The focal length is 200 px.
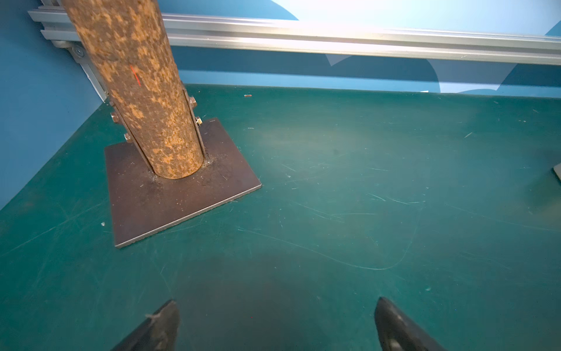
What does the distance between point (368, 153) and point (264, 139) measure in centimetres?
13.4

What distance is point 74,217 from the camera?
0.590 ft

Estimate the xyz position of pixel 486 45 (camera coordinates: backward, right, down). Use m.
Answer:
(-0.316, 0.337, -0.204)

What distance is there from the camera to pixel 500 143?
276mm

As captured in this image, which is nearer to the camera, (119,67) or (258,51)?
(119,67)

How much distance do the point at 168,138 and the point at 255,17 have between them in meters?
0.255

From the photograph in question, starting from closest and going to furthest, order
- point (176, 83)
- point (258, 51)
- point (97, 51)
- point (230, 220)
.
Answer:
point (97, 51)
point (176, 83)
point (230, 220)
point (258, 51)

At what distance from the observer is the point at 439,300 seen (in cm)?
15.2

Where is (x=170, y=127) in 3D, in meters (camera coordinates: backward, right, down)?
(-0.170, -0.093, -0.043)

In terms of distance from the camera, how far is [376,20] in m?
0.316

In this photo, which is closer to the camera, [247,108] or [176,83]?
[176,83]

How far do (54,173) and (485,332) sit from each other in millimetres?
412

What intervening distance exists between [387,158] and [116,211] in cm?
30.0

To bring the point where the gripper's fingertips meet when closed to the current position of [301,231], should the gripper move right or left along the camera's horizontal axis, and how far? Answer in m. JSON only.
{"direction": "right", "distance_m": 0.021}

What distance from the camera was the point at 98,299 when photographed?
0.468 ft

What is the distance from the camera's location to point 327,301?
14.8 cm

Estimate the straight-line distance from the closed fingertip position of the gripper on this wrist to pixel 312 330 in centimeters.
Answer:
6.7

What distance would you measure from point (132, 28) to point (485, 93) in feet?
1.843

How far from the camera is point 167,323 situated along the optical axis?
82 millimetres

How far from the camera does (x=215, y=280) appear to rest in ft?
0.502

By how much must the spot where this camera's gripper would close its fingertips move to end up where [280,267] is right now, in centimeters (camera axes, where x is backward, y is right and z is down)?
(-6.6, 0.2, 1.7)

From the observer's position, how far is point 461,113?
0.315 meters

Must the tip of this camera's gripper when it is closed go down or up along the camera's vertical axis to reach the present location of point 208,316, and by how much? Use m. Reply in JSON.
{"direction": "down", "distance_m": 0.039}

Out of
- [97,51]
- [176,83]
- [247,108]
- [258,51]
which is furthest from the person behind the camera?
[258,51]

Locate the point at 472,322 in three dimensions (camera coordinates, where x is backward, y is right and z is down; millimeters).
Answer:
(-145, 144, 98)

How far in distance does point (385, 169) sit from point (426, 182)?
4.5 centimetres
